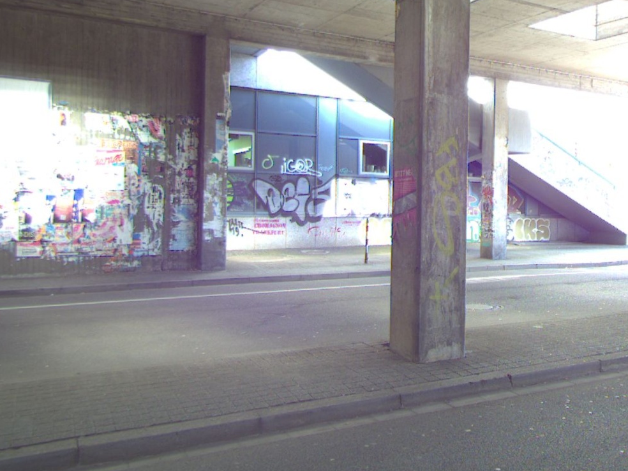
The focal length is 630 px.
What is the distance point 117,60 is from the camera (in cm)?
1220

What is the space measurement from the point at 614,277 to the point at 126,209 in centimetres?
925

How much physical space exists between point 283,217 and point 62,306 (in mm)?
8814

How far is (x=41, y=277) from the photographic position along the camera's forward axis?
11.4 m

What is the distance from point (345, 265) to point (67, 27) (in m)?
6.61

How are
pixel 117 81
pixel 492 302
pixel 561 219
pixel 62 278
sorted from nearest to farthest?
pixel 492 302 → pixel 62 278 → pixel 117 81 → pixel 561 219

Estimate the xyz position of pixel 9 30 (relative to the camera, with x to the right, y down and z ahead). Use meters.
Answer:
(-5.10, -3.38, 11.55)

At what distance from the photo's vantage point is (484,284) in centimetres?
1049

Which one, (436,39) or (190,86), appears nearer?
(436,39)

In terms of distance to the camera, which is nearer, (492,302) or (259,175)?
(492,302)

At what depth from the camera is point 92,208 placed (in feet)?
40.1

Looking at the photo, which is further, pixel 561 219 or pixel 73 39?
pixel 561 219

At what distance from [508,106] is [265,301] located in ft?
33.2

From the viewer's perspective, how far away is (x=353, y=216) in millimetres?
18011

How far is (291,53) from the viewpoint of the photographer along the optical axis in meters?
17.0

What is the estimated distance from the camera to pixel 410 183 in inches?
203

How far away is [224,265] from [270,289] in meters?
2.75

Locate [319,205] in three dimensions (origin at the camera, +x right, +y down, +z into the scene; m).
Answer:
(0.19, -0.82, 17.59)

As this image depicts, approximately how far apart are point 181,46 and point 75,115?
7.53 ft

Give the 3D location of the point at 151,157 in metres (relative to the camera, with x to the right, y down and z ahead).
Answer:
(-3.01, -1.45, 12.54)

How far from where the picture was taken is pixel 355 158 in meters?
17.9

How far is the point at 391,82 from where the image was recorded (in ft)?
17.7

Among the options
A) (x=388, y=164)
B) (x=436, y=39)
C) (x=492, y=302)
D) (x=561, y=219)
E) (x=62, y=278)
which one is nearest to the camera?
(x=436, y=39)
